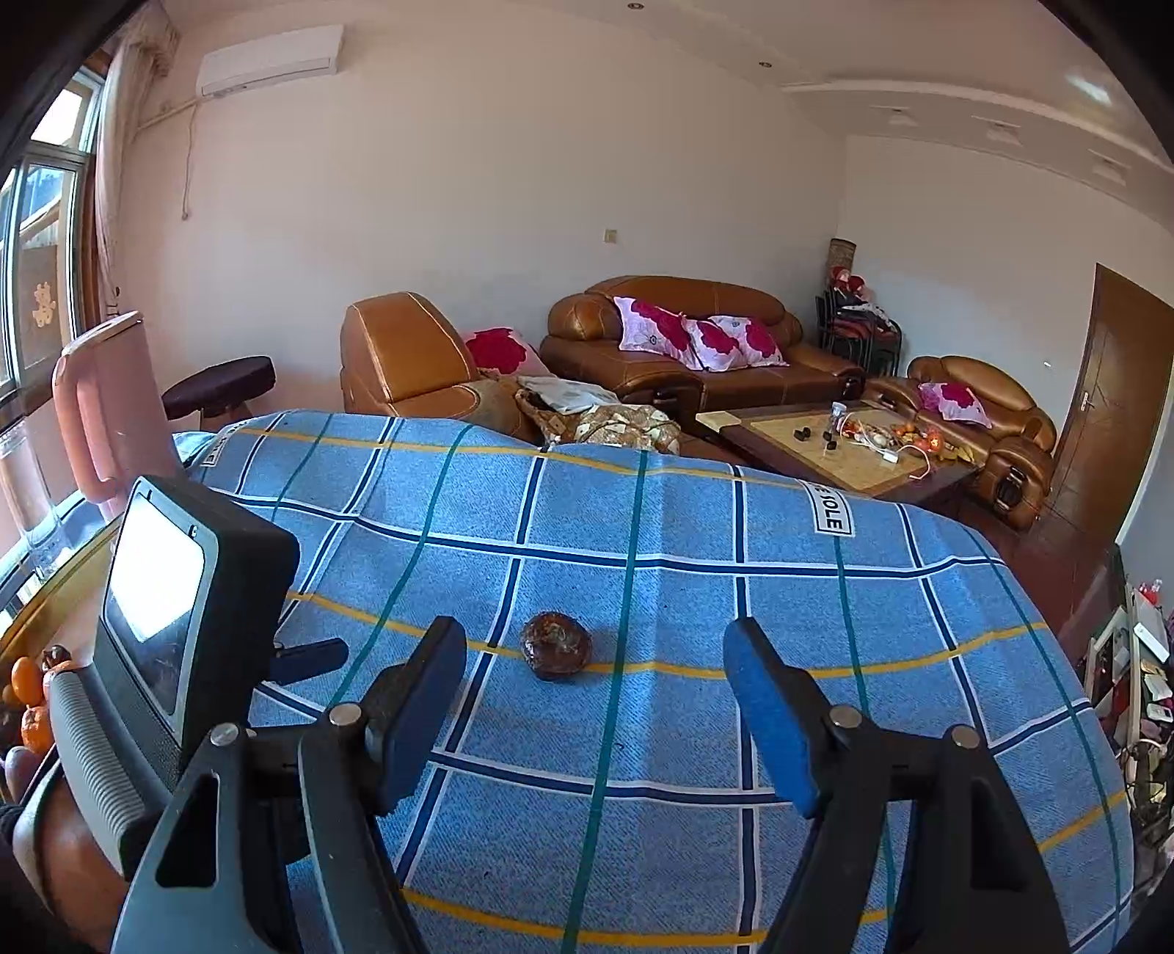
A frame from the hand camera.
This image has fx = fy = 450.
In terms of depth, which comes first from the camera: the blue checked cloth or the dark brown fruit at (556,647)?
the blue checked cloth

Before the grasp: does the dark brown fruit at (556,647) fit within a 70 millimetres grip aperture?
yes

